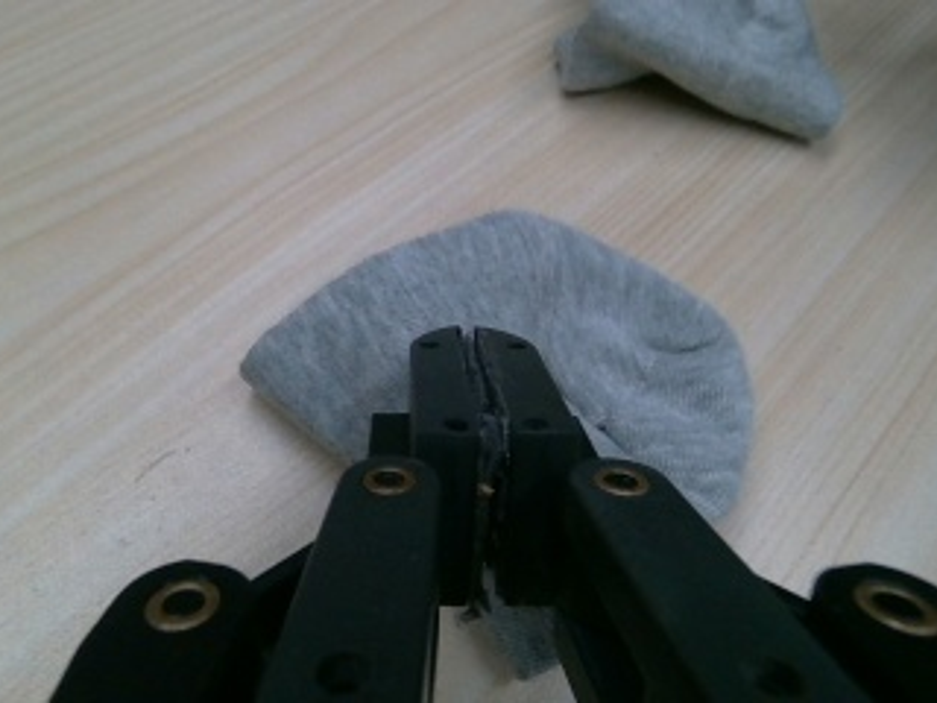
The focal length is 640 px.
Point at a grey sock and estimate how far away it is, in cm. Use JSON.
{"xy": [730, 48], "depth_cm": 17.1}
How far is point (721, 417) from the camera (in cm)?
11.3
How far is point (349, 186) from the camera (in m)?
0.169
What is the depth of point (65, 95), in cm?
18.4
